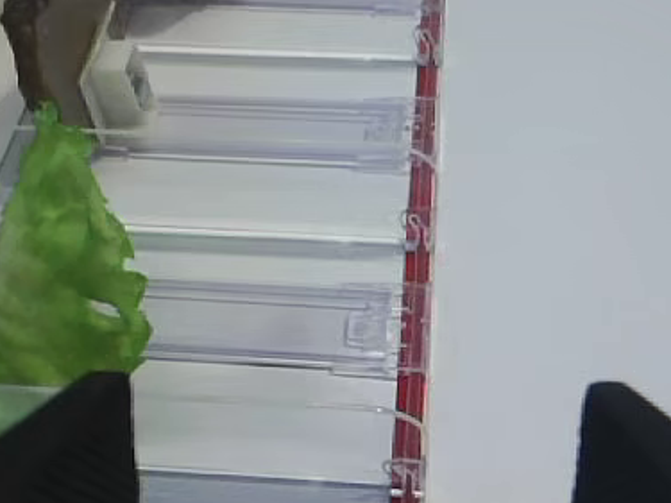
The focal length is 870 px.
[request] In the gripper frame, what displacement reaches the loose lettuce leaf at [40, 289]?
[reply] Left 10.4 centimetres; down 5.0 centimetres; forward 15.4 centimetres.
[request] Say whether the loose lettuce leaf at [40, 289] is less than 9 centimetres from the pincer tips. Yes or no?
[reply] No.
